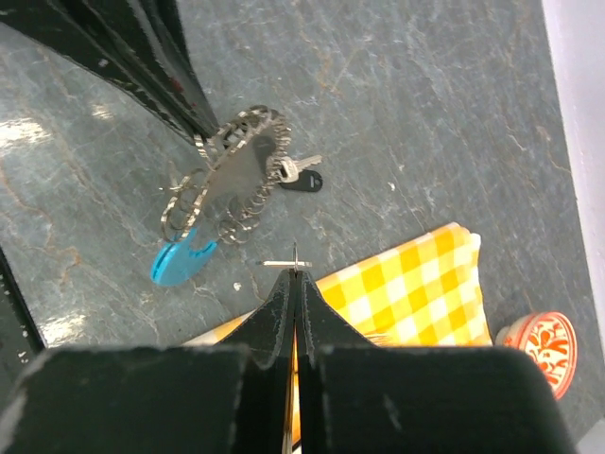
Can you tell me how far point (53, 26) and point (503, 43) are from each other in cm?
55.1

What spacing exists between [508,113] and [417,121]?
166 millimetres

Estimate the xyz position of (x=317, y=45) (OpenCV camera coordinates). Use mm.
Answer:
(16, -181, 367)

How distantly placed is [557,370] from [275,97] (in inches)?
19.41

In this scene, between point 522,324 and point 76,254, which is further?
point 522,324

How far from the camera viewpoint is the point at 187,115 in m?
0.142

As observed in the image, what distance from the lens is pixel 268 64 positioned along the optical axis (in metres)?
0.344

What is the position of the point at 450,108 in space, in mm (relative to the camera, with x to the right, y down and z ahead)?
(182, -146, 449)

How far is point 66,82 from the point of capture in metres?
0.273

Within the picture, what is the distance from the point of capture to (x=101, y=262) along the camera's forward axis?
285 millimetres

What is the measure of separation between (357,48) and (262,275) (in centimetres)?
25.6

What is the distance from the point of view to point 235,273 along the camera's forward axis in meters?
0.333

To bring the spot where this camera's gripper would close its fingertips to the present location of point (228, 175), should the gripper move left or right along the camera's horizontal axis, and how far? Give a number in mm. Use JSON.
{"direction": "left", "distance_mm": 32}

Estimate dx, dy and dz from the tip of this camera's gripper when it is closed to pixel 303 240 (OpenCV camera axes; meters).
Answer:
(0.005, -0.008, 0.214)

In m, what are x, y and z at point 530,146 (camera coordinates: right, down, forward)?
(0.326, -0.116, 0.520)

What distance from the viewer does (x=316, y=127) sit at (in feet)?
1.204

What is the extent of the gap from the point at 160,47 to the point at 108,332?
0.242 m

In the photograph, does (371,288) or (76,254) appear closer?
(76,254)

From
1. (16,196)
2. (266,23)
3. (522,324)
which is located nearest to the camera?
(16,196)

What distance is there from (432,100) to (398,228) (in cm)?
15.9

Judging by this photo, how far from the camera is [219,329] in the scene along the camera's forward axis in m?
0.321

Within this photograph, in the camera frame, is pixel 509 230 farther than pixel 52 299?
Yes

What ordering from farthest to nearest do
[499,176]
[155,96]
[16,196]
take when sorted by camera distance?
[499,176] > [16,196] > [155,96]

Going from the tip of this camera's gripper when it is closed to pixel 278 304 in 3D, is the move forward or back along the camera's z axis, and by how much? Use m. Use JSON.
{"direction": "back", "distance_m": 0.041}

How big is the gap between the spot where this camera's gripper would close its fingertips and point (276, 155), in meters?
0.091

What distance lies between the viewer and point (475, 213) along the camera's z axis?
1.547ft

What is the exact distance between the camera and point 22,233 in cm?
26.3
